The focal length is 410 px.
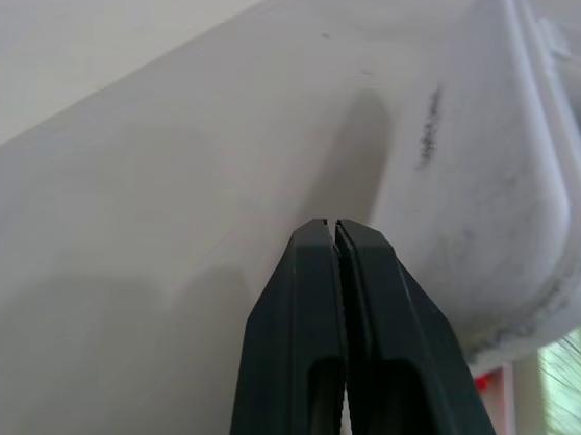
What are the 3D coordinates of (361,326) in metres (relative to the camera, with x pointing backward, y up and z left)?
(-0.064, -0.017, -0.011)

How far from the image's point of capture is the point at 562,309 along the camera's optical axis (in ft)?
0.22

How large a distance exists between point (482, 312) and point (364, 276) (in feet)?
0.09

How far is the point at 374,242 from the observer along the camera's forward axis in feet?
0.26

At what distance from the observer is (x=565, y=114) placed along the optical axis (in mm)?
91

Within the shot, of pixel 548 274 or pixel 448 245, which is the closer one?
pixel 548 274

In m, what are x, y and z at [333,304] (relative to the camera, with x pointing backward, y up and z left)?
(-0.066, -0.014, -0.007)

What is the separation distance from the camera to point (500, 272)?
0.251 feet

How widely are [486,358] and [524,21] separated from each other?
113 millimetres

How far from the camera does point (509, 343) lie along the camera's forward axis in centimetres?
7.3

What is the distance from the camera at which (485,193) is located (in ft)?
0.30

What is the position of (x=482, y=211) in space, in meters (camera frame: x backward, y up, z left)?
(-0.089, 0.001, -0.042)

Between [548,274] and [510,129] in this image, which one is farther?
[510,129]

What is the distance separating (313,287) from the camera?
0.224 feet

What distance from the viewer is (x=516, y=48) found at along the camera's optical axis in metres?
0.12

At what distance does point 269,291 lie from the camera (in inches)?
2.82

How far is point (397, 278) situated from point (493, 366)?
0.03 m

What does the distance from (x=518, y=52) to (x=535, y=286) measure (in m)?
0.08

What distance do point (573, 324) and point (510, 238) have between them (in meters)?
0.02

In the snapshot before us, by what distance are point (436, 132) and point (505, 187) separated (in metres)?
0.07
